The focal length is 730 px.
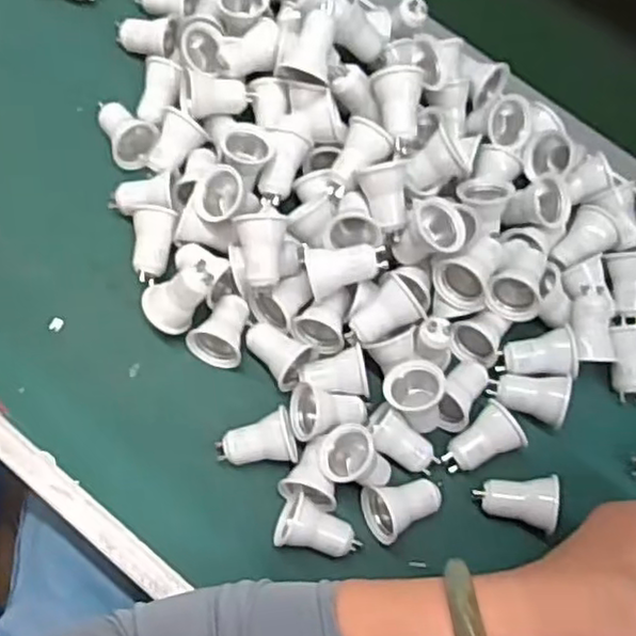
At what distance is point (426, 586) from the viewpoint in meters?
0.345

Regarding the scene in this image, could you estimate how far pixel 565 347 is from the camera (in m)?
0.446

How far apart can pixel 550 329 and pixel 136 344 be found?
26.1 cm

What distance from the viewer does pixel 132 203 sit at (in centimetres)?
46.7

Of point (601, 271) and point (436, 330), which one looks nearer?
point (436, 330)

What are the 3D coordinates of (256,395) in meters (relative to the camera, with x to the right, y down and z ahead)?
(-0.038, 0.048, 0.442)

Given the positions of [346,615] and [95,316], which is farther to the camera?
[95,316]

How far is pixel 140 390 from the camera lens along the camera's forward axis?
44.6cm

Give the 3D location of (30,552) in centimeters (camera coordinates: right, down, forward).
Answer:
(-22.8, 18.5, 54.7)

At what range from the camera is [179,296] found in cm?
43.3

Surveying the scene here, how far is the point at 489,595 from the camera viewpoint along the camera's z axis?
0.330 metres

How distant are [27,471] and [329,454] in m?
0.181

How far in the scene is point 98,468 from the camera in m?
0.429

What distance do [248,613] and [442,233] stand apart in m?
0.247

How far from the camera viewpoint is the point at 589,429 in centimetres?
45.2

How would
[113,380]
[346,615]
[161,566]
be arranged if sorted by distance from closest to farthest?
[346,615], [161,566], [113,380]

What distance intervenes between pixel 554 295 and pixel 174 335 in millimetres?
236

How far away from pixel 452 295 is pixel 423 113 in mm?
127

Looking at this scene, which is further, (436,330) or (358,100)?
(358,100)

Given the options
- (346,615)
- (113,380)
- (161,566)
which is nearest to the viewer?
(346,615)

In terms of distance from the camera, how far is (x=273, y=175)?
475 millimetres

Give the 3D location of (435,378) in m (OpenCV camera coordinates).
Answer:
(0.067, 0.035, 0.420)

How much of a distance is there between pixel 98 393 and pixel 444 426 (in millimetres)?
214
